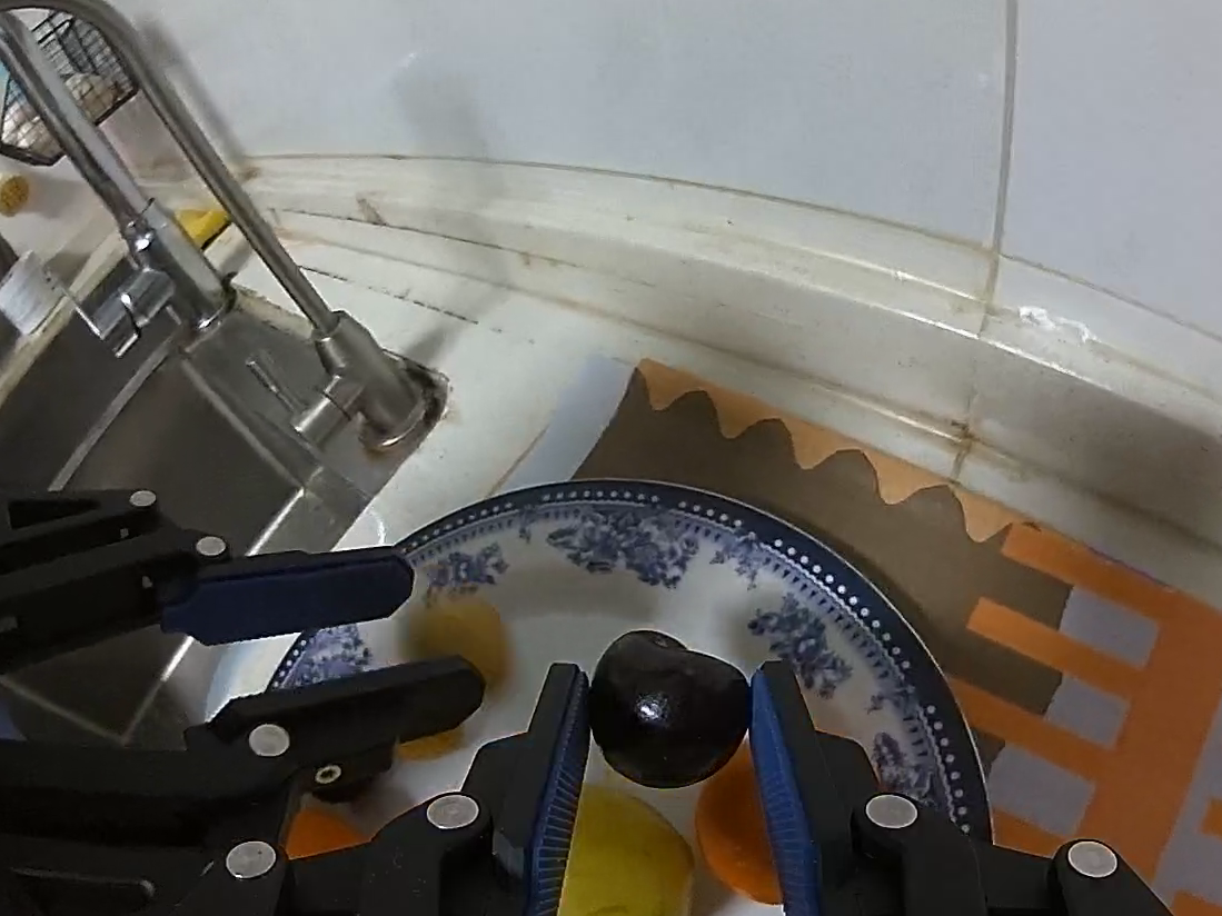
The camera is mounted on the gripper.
Side to side, the width of the dark plum at pixel (667,709) is about 29 mm.
Relative to the camera, the yellow-green apple at pixel (621,890) sits at a depth of 117 mm.
Looking at the blue-and-white patterned plate at pixel (615,535) and the orange at pixel (739,829), what sits nearer the lens is the orange.
